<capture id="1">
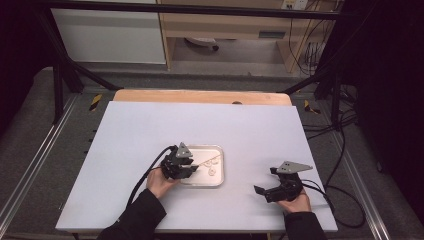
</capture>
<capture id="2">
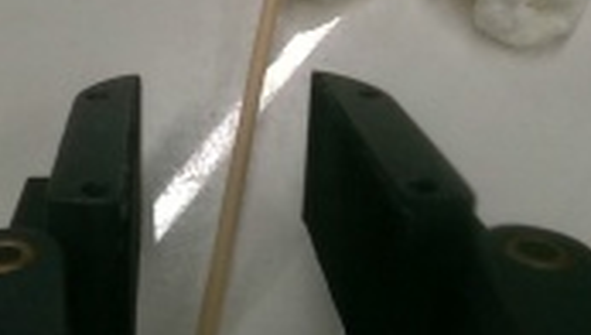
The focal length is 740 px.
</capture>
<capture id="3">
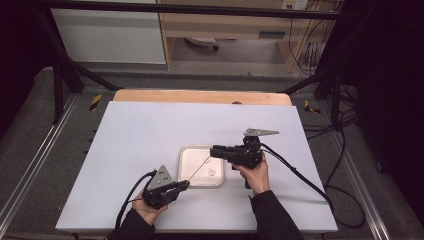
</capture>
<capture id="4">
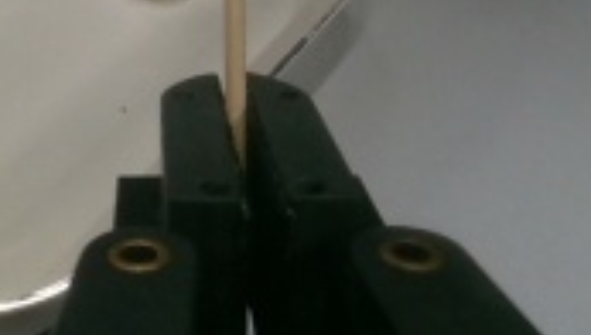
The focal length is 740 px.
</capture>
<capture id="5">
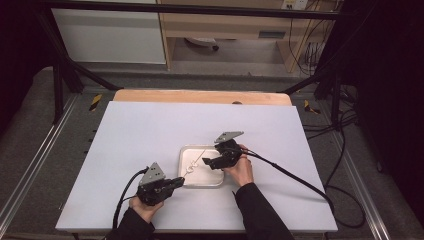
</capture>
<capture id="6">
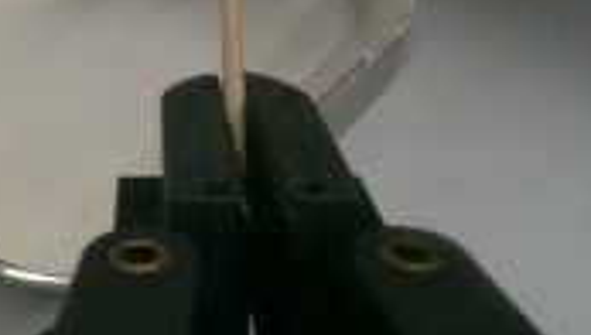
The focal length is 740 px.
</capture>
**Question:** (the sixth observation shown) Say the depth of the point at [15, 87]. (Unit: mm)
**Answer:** 169 mm.

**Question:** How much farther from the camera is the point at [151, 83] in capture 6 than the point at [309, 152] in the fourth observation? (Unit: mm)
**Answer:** 96 mm.

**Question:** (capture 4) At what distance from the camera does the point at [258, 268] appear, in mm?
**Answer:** 87 mm.

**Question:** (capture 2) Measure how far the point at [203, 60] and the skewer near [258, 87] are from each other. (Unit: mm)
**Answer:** 11 mm.

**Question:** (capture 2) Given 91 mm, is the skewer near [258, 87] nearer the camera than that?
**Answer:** No.

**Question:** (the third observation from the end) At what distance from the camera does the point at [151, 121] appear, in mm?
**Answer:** 173 mm.

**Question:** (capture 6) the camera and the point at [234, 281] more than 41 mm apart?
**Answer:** Yes.

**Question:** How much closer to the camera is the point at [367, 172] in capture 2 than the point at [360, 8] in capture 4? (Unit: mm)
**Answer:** 132 mm.

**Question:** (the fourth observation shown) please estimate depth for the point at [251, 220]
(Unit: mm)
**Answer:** 90 mm.

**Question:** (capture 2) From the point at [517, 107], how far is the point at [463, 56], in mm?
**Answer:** 12 mm.

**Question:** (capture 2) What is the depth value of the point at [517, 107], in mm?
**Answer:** 133 mm.

